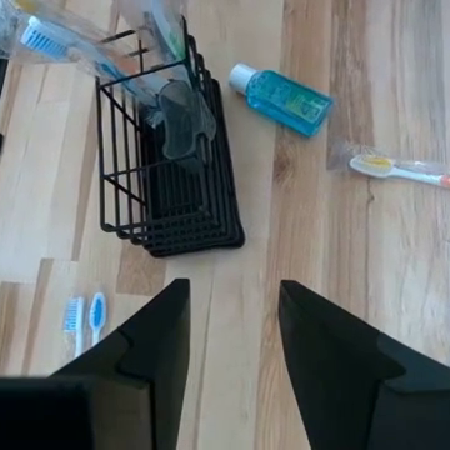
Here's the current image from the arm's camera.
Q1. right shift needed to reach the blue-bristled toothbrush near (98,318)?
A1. No.

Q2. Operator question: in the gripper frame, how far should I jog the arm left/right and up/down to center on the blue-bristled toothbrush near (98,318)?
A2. You'd move 3.8 inches left and 5.6 inches down.

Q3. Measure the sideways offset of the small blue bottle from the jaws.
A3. Close to 2.5 inches right.

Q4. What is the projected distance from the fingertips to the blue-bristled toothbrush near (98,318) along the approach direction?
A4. The blue-bristled toothbrush near (98,318) is 8.1 inches ahead.

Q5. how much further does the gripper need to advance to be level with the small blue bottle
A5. About 10.1 inches along the axis.

